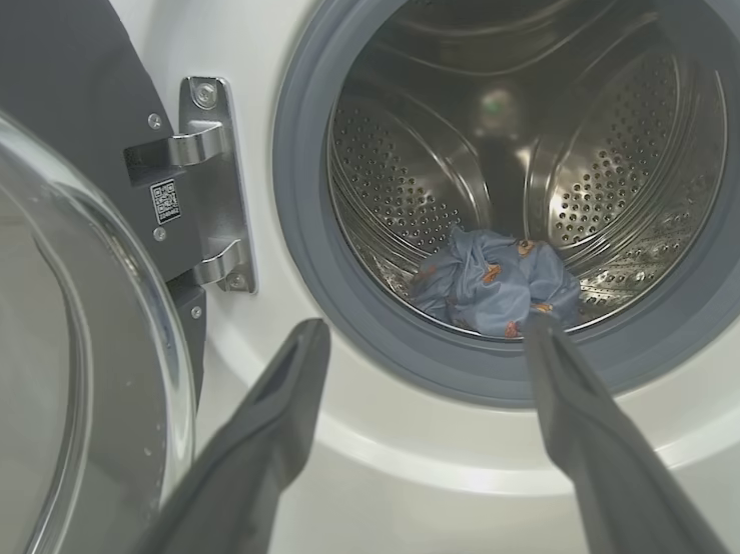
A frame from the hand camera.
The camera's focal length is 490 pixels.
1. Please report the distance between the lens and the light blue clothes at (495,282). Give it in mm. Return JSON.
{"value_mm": 434}
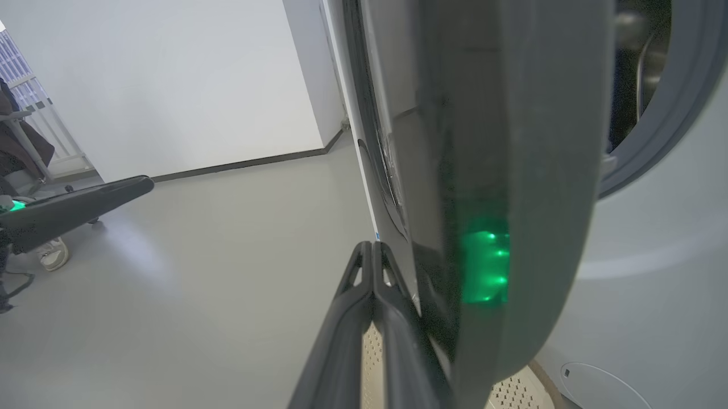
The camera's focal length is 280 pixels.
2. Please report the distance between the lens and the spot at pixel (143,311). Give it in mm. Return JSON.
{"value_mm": 702}
